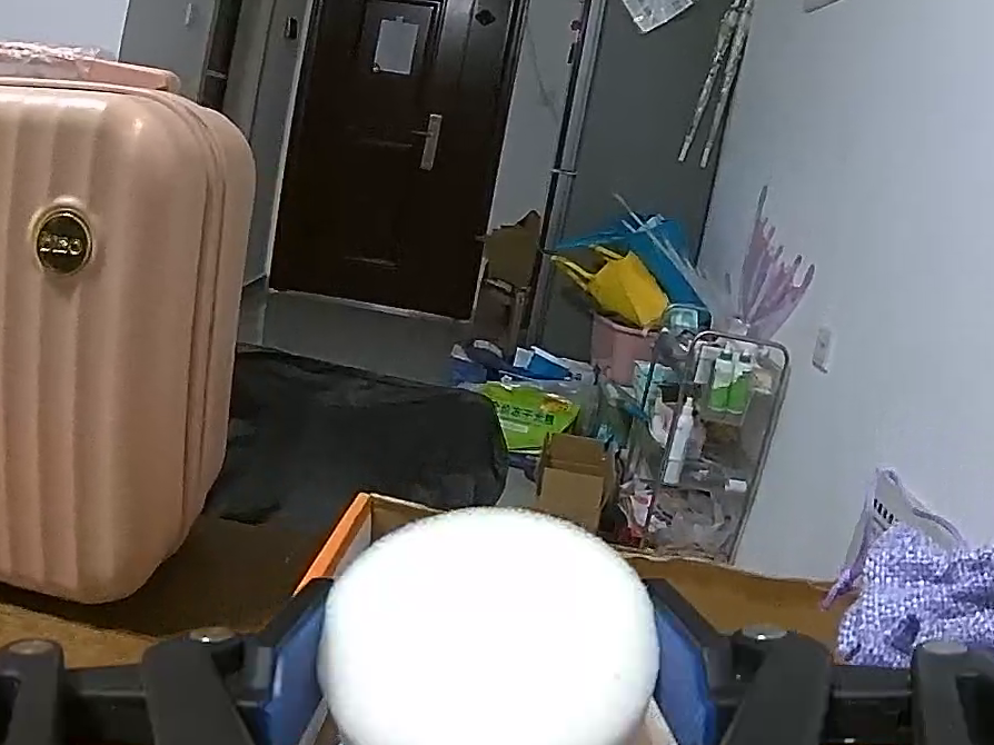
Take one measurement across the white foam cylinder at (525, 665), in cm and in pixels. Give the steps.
True size ≈ 5.1 cm
Opposite edges: (318, 671), (658, 662)
Apparent size = sqrt((658 - 318)^2 + (671 - 662)^2) = 340 px
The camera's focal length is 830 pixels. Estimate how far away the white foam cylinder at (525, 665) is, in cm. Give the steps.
Distance from the camera = focal length * true size / apparent size = 830 * 5.1 / 340 = 12.4 cm
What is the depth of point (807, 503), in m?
1.67
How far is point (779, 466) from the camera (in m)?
1.86
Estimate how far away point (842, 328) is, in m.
1.64
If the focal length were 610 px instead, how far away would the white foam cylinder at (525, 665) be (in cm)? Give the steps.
Distance from the camera = focal length * true size / apparent size = 610 * 5.1 / 340 = 9.2 cm
